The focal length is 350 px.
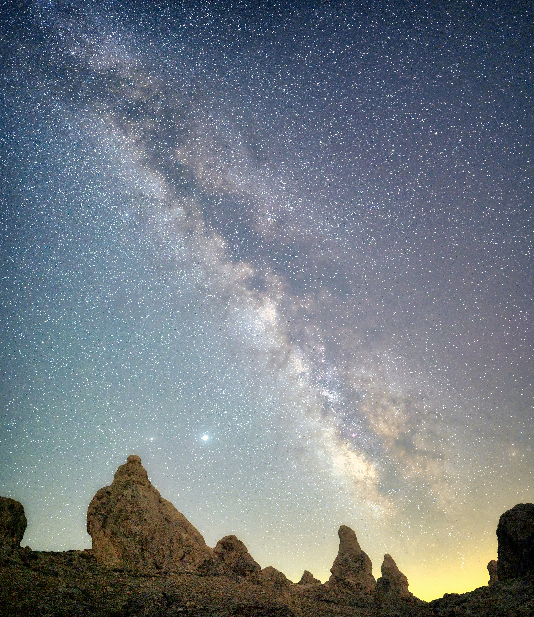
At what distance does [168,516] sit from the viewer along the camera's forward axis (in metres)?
36.5

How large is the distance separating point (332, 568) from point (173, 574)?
1340 inches

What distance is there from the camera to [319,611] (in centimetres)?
2923

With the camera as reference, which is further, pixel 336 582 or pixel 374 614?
pixel 336 582

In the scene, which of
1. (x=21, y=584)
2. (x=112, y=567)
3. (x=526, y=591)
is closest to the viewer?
(x=21, y=584)

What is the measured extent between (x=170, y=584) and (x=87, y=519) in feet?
38.4

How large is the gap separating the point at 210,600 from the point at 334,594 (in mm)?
26029

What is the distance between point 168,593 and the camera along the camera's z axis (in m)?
23.0

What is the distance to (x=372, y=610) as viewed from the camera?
32.8 metres

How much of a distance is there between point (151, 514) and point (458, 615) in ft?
87.6

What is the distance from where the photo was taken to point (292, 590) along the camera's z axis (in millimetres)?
30094

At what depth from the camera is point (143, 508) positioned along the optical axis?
34.0 m

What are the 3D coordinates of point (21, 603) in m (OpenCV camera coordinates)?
(-11.51, 13.82, 16.25)

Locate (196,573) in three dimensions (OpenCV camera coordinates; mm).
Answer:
(-6222, 23290, 30484)

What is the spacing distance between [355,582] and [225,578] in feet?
93.1

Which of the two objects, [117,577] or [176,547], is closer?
[117,577]

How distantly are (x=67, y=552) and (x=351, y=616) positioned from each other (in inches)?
939

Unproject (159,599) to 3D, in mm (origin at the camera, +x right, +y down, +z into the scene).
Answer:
(-6388, 17253, 20562)

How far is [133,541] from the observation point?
101ft

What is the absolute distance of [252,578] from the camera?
3681cm

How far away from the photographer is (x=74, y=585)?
20.4 m

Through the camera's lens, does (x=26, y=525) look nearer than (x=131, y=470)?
Yes

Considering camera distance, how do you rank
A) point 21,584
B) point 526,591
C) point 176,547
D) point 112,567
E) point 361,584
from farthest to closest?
1. point 361,584
2. point 176,547
3. point 112,567
4. point 526,591
5. point 21,584
